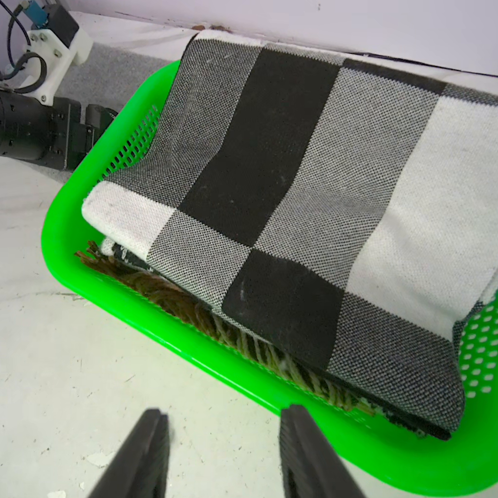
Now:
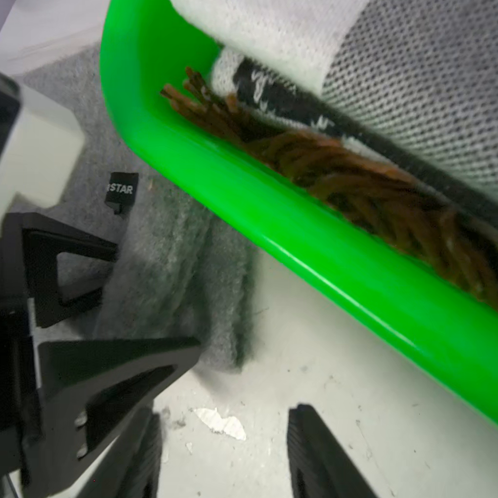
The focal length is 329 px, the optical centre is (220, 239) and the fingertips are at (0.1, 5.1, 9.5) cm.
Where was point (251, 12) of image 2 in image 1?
[119, 229]
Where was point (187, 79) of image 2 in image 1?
[88, 247]
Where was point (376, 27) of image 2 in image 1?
[162, 241]
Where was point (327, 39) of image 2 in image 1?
[147, 243]
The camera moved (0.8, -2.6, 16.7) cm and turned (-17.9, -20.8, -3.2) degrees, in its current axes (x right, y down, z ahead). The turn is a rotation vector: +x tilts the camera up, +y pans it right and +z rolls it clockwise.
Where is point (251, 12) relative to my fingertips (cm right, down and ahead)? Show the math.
In image 1: (119, 229)
Lens distortion: small, but non-square pixels can throw off triangulation
Estimated depth ≈ 11.9 cm
Right of the camera ≈ 1.1 cm
Down from the camera ≈ -7.7 cm
From the fingertips = (right, down, depth) - fingertips = (1.1, -7.7, 11.9) - (0.1, 5.1, 9.5) = (1.0, -12.8, 2.4) cm
Between the fingers? no
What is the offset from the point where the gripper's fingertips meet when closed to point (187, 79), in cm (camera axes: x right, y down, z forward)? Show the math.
In image 1: (88, 247)
Lens distortion: small, but non-square pixels can throw off triangulation
Estimated depth ≈ 15.7 cm
Right of the camera ≈ -1.6 cm
Down from the camera ≈ -7.1 cm
From the fingertips = (right, down, depth) - fingertips = (-1.6, -7.1, 15.7) - (0.1, 5.1, 9.5) = (-1.7, -12.2, 6.2) cm
Between the fingers? no
